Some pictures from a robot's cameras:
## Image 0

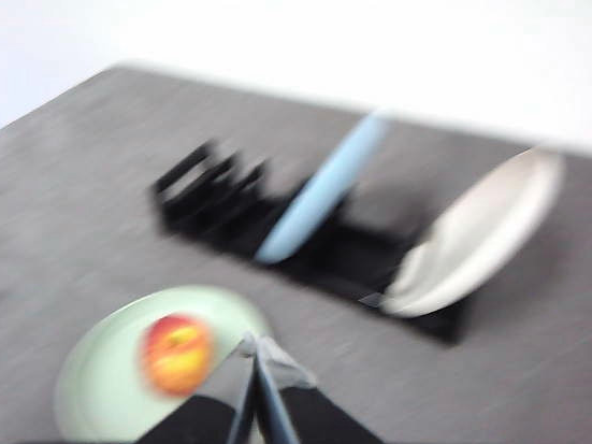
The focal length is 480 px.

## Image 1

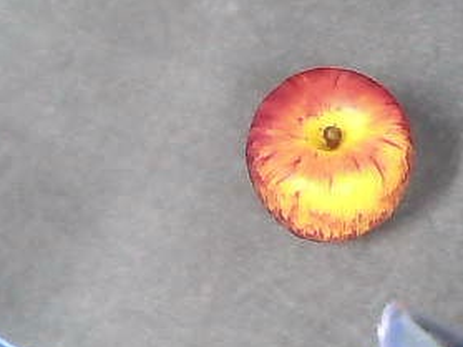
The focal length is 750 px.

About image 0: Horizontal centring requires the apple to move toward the right.
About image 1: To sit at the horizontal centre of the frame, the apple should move left.
